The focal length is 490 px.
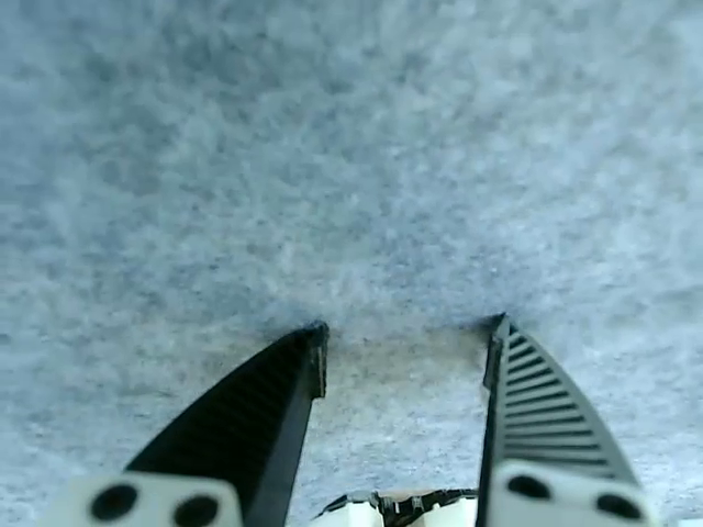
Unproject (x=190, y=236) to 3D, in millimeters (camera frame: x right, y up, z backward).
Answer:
(-33, 6, -101)

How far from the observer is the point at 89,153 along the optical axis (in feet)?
0.277

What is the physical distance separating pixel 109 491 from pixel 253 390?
0.111 feet

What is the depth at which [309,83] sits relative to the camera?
3.08 inches

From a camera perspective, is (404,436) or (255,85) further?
(404,436)

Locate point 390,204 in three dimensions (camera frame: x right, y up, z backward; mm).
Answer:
(8, 12, -99)

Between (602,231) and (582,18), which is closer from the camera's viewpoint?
(582,18)

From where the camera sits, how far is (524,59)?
78 mm

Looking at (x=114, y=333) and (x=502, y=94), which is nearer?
(x=502, y=94)

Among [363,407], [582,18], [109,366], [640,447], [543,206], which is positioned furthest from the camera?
[640,447]

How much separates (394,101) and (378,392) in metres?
0.103

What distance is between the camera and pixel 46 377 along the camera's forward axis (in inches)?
5.29

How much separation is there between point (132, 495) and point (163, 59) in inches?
2.56

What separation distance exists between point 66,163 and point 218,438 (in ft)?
0.180

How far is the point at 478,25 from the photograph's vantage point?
0.073 m

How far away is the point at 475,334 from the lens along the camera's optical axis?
0.448 ft

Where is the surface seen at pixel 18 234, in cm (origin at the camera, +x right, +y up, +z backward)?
(-6.5, 0.6, -9.6)

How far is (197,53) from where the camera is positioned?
0.073 m

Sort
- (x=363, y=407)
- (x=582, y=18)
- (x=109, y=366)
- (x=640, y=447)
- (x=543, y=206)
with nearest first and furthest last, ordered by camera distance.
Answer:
(x=582, y=18) < (x=543, y=206) < (x=109, y=366) < (x=363, y=407) < (x=640, y=447)

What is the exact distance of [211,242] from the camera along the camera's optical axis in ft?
0.336

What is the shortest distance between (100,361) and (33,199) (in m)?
0.056

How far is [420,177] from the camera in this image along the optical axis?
0.094 m
